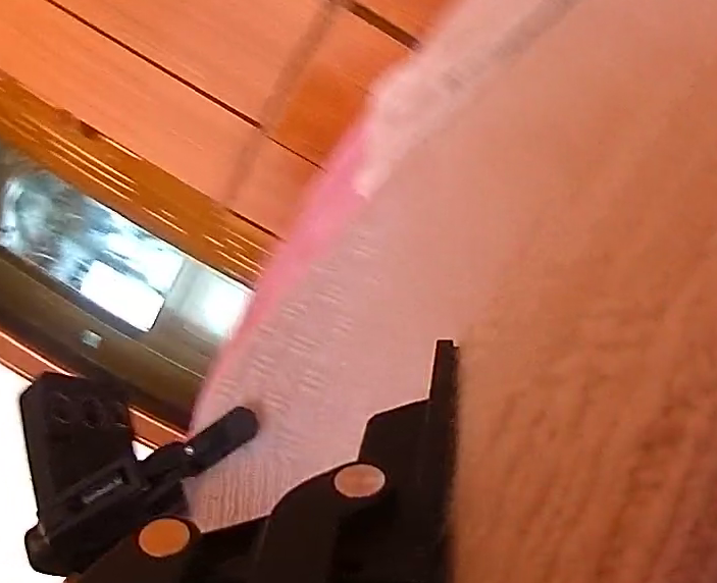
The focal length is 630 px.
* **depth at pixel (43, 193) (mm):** 2865
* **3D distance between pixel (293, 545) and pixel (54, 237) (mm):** 3348
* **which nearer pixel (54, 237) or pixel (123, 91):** pixel (123, 91)
